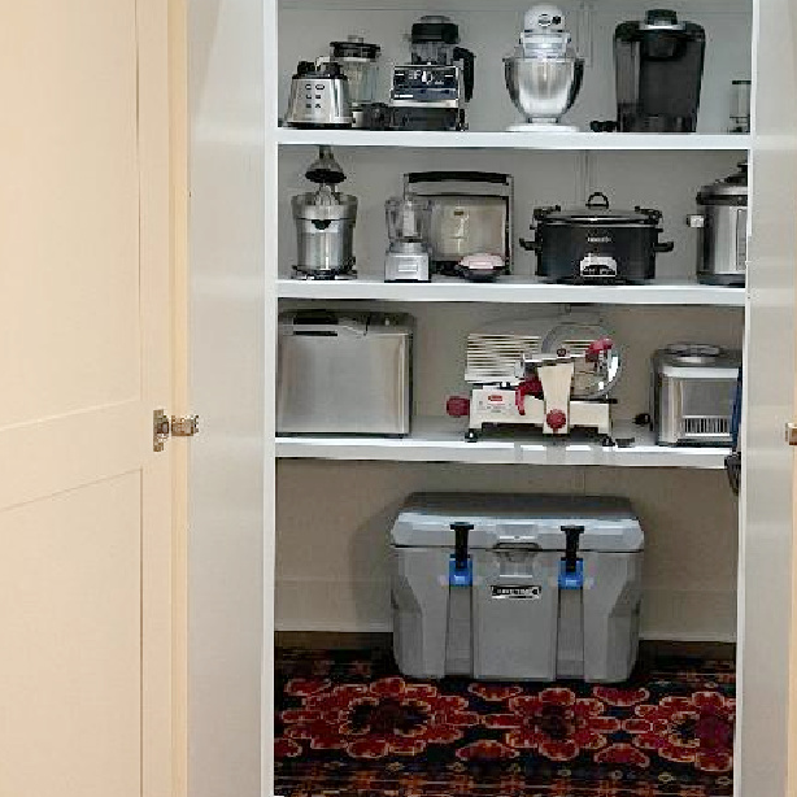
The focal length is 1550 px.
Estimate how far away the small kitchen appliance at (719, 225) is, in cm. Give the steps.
Edges: (739, 165), (739, 287)
Actual span ≈ 33.1 cm
Apparent span = 287 - 165 = 122 px
Depth = focal length · actual span / apparent span = 1550 · 33.1 / 122 = 420.5 cm
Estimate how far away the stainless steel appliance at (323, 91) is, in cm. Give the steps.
Edges: (319, 60), (319, 130)
Actual span ≈ 18.7 cm
Apparent span = 130 - 60 = 70 px
Depth = focal length · actual span / apparent span = 1550 · 18.7 / 70 = 414.1 cm
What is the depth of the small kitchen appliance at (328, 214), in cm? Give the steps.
Edges: (324, 148), (324, 280)
Actual span ≈ 36.4 cm
Apparent span = 280 - 148 = 132 px
Depth = focal length · actual span / apparent span = 1550 · 36.4 / 132 = 427.4 cm
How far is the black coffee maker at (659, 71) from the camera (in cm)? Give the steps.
Edges: (659, 9), (659, 133)
Actual span ≈ 33.4 cm
Apparent span = 133 - 9 = 124 px
Depth = focal length · actual span / apparent span = 1550 · 33.4 / 124 = 417.5 cm
